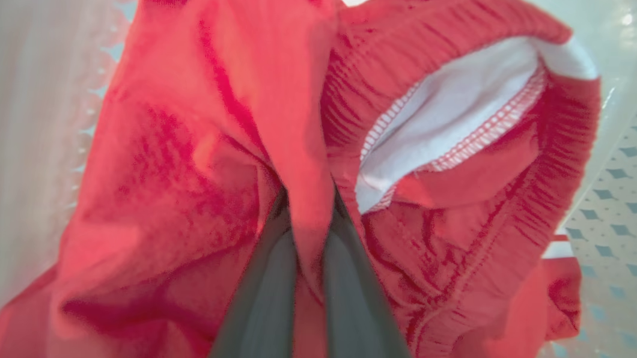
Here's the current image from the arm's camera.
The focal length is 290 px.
Camera-to-point column 42, row 86 range? 21.3 cm
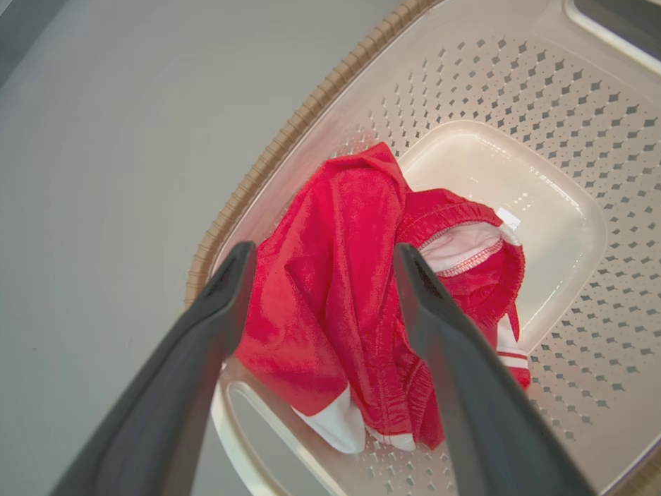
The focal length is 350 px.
Camera-to-point column 430, row 162 range? 34.6 cm
